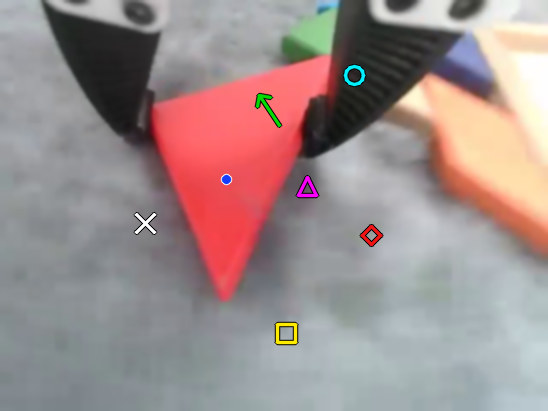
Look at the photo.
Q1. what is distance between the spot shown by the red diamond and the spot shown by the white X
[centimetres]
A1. Around 5.7 centimeters.

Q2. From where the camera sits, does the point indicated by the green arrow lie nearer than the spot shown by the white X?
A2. No.

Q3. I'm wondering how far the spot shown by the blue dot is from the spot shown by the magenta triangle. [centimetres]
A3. Around 2.4 centimeters.

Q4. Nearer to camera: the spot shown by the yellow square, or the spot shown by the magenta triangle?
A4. The spot shown by the yellow square.

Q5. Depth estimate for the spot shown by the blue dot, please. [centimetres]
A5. Around 9.8 centimeters.

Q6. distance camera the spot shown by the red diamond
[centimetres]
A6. Around 9.9 centimeters.

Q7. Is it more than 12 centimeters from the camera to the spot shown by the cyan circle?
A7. No.

